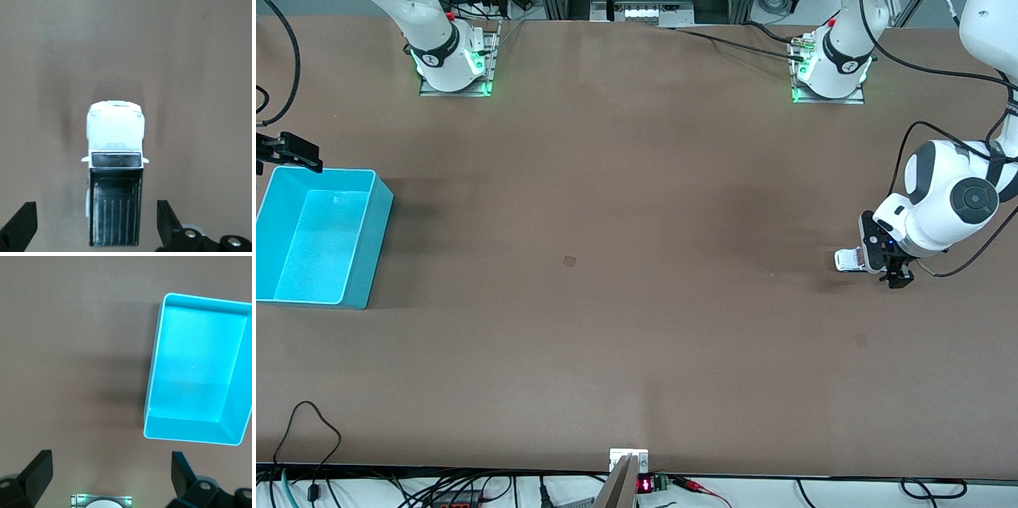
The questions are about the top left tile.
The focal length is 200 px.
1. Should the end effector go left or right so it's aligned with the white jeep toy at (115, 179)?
right
